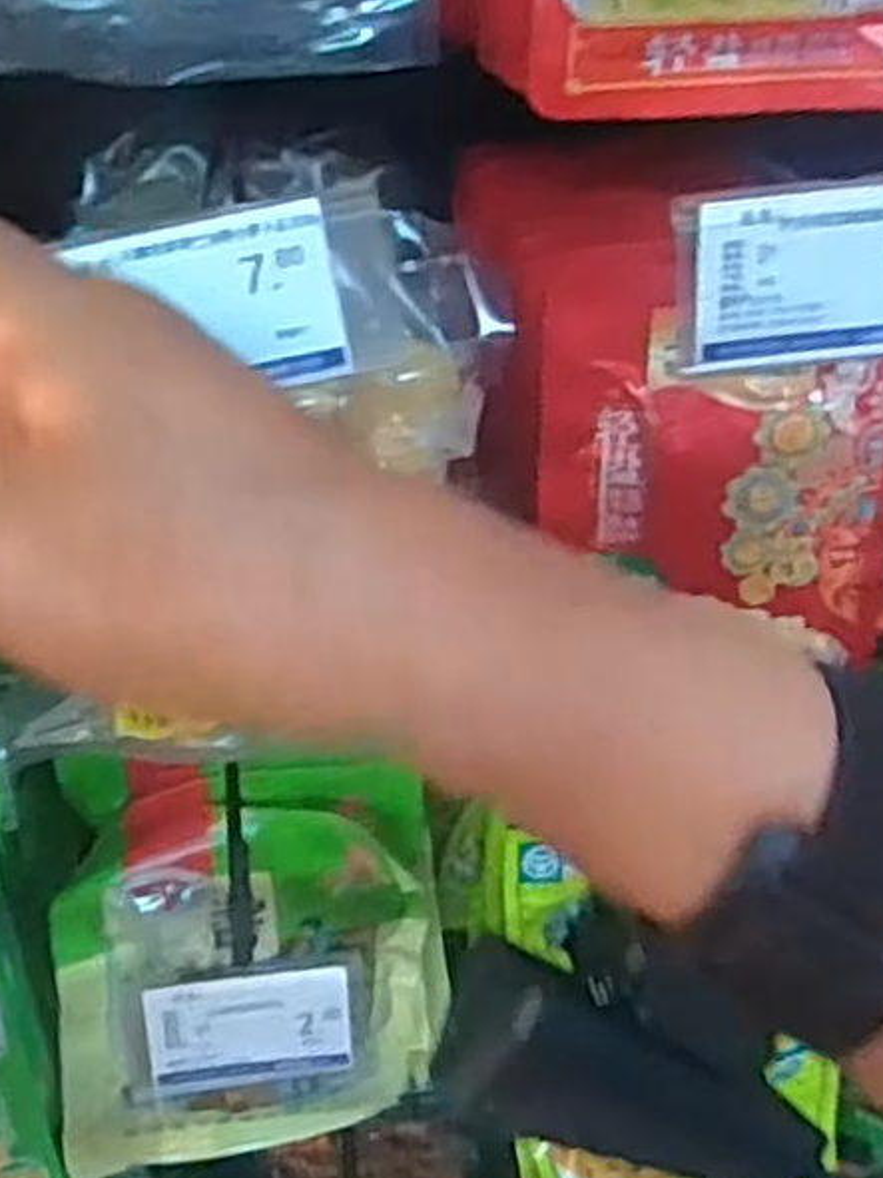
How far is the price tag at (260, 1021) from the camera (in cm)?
42.6
